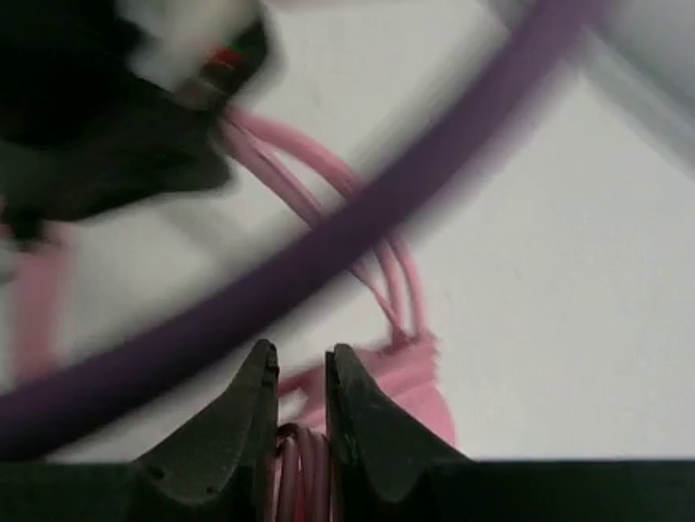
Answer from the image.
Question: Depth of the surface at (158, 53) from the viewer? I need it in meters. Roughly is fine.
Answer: 0.13

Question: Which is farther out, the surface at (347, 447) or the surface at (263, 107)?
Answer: surface at (263, 107)

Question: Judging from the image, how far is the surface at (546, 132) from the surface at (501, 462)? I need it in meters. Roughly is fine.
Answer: 0.49

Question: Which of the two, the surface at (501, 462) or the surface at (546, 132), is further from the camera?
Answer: surface at (546, 132)

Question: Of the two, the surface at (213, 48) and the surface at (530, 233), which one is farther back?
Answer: surface at (530, 233)

